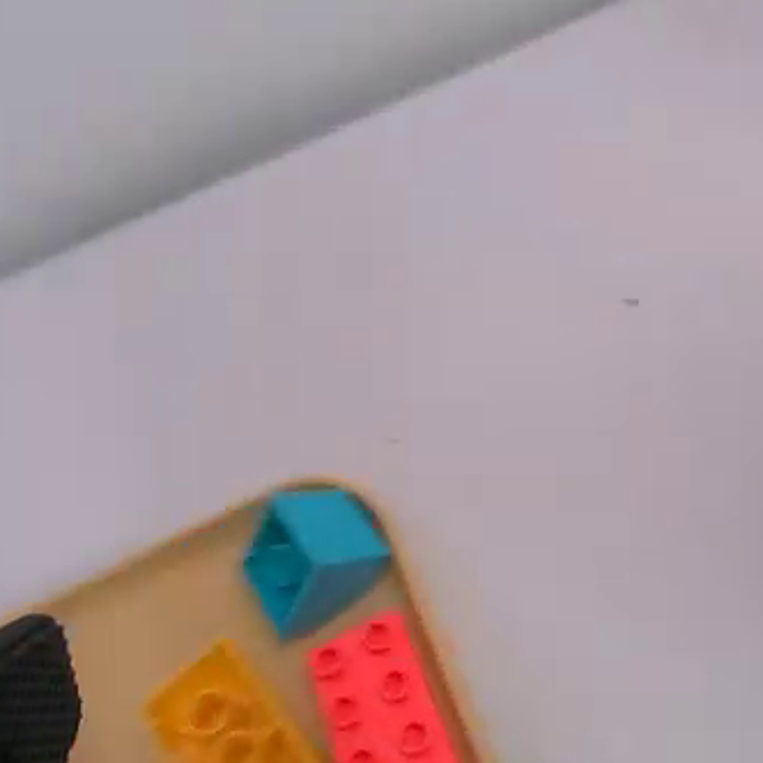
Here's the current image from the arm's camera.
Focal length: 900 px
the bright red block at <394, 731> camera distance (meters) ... 0.253
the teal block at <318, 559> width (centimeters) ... 4.5
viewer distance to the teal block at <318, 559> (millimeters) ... 270
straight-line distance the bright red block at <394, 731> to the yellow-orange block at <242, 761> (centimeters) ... 4.2
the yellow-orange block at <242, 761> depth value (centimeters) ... 24.6
